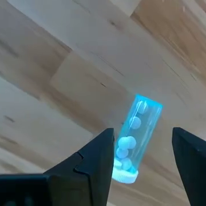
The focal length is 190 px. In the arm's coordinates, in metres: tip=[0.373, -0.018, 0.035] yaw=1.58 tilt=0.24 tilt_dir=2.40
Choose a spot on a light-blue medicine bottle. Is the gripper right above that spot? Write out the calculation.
Light-blue medicine bottle: at (137, 137)
Spot straight below the gripper: (135, 118)
Error right in the picture: about 0.002 m
Error up in the picture: about -0.015 m
Picture right, in the arm's axes = (cos(yaw), sin(yaw)) = (cos(1.58), sin(1.58)) = (-0.009, 1.000)
Picture up, in the arm's axes = (-sin(yaw), cos(yaw)) = (-1.000, -0.009)
Move = error right * picture right + error up * picture up = 0.002 * (-0.009, 1.000) + (-0.015) * (-1.000, -0.009) = (0.015, 0.002) m
Goal = tip + move = (0.373, -0.018) + (0.015, 0.002) = (0.388, -0.016) m
Length of the move = sqrt(0.015^2 + 0.002^2) = 0.015 m
Lined up (within 0.02 m)? 0.015 < 0.02, so yes
